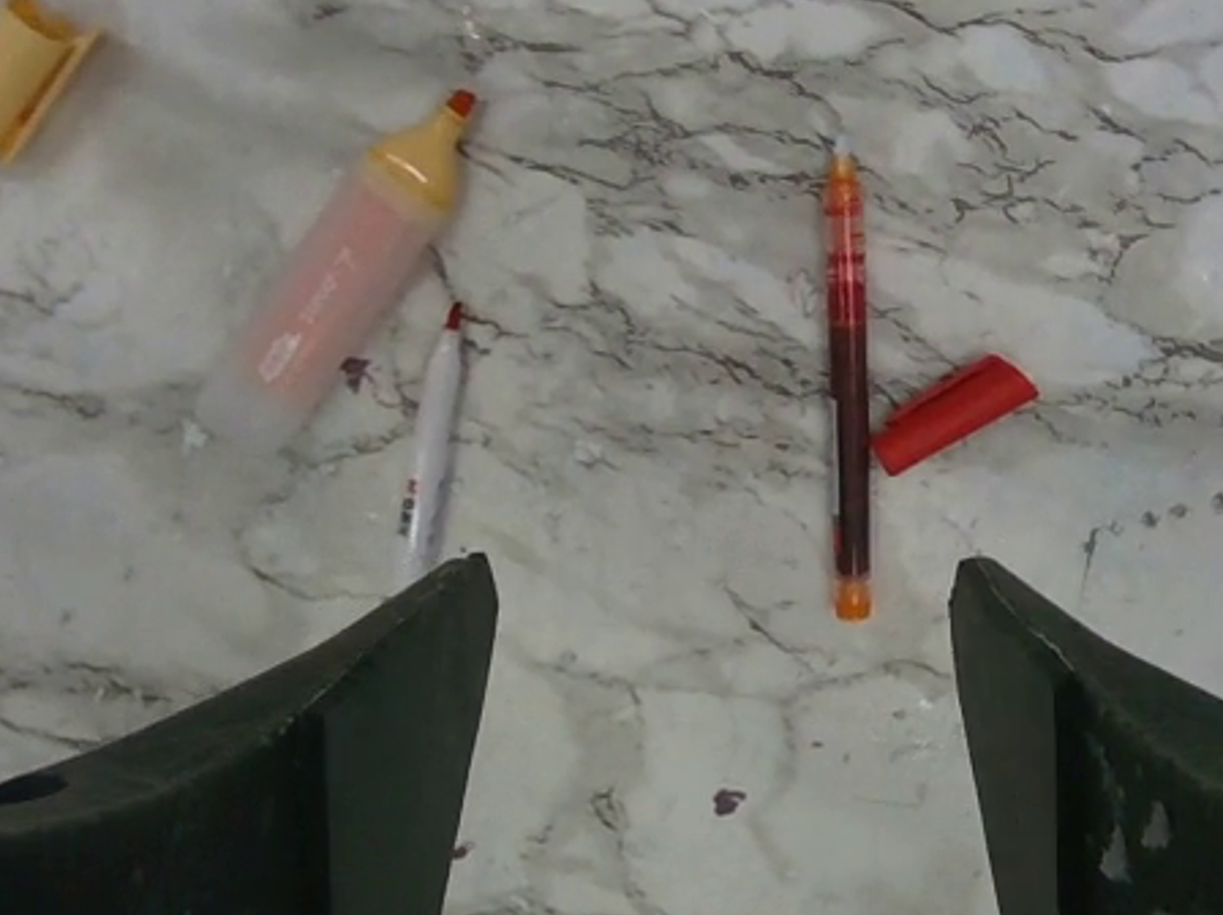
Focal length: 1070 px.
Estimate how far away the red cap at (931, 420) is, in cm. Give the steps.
Physical size ≈ 4.0 cm
Edge pixels: (875, 452), (1020, 371)
Size in pixels = √((1020 - 875)² + (452 - 371)²) = 166 px
Depth = focal length · physical size / size in pixels = 1070 · 4.0 / 166 = 25.8 cm
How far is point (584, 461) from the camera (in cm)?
27.4
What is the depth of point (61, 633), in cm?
28.5
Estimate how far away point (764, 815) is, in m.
0.298
